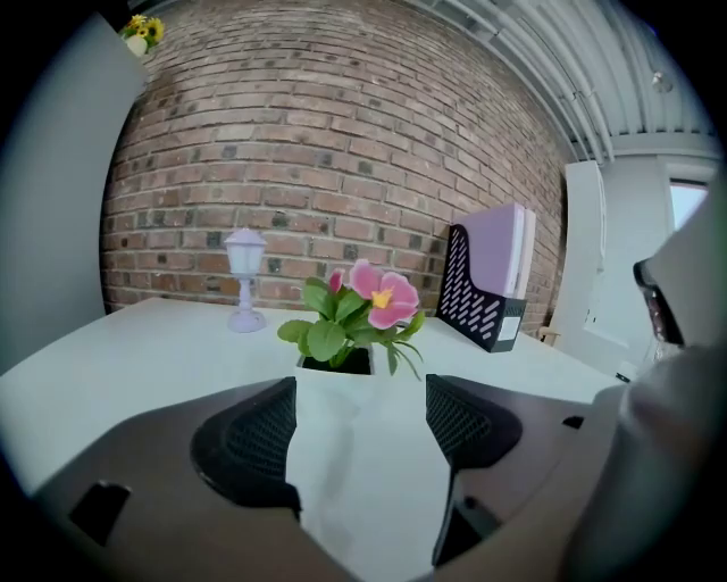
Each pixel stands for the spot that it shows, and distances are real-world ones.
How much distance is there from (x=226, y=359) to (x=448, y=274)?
59.0cm

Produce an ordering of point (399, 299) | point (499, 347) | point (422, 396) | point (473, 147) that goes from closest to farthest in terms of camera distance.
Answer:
point (399, 299), point (422, 396), point (499, 347), point (473, 147)

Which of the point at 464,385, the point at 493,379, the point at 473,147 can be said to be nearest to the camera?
the point at 464,385

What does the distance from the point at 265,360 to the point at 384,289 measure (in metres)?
0.222

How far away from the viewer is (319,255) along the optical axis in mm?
432

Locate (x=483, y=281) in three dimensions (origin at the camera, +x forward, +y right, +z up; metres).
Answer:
(0.368, 0.292, 0.023)

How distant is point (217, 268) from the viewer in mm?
364

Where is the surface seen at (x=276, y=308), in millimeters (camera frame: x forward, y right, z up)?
(430, -233, -48)

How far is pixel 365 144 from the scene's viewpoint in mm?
392

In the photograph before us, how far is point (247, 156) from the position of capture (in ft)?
1.050

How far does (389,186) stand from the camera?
438 mm

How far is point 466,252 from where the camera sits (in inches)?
17.05

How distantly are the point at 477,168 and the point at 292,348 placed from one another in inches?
32.52

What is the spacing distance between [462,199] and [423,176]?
0.580 ft

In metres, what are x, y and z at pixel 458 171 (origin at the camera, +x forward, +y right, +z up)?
(0.482, 0.331, 0.419)

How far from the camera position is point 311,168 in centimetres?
37.5

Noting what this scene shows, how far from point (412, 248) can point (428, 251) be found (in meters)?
0.061

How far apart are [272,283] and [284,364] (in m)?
0.254

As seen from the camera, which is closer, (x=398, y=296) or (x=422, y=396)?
(x=398, y=296)

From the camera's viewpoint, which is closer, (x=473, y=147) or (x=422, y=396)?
(x=422, y=396)

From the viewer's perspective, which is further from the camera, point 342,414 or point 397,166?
point 397,166

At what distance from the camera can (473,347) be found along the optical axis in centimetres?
35.3

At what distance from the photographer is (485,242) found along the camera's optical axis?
1.187 feet
